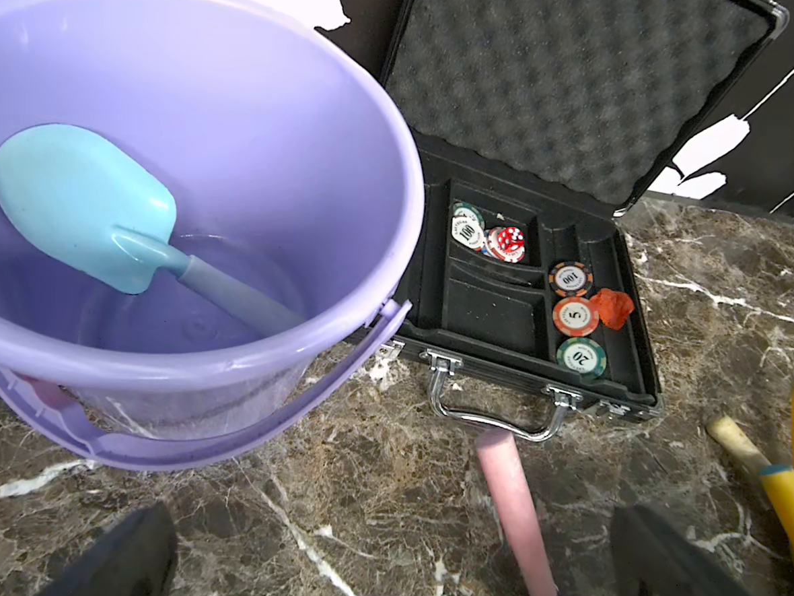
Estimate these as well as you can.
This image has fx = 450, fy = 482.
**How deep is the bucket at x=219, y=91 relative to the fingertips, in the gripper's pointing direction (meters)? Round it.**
Around 0.23 m forward.

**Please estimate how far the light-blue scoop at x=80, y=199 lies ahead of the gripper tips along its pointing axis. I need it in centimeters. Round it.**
I'd say 16 cm.

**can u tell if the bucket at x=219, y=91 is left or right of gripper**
Left!

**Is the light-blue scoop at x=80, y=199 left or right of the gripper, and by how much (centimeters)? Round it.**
From here, 16 cm left.

